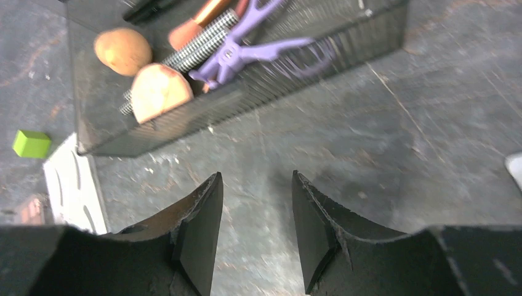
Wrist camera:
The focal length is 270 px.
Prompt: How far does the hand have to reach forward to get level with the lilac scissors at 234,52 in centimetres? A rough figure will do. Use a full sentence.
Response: The approach-axis offset between the TCP and the lilac scissors at 234,52 is 8 centimetres.

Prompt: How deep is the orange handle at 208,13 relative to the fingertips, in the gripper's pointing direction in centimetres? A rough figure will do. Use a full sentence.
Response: Along where the gripper points, the separation between its tips and the orange handle at 208,13 is 13 centimetres.

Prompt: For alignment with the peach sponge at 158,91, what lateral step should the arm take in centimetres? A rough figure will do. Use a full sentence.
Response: Laterally, the peach sponge at 158,91 lies away from the gripper tips by 8 centimetres to the left.

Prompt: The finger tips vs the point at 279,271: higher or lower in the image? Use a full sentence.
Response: In the image, the finger tips appear higher than the point at 279,271.

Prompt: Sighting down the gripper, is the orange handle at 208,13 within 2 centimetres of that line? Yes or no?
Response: No.

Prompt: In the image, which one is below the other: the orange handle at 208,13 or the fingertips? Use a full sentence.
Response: In the image, the fingertips are below the orange handle at 208,13.

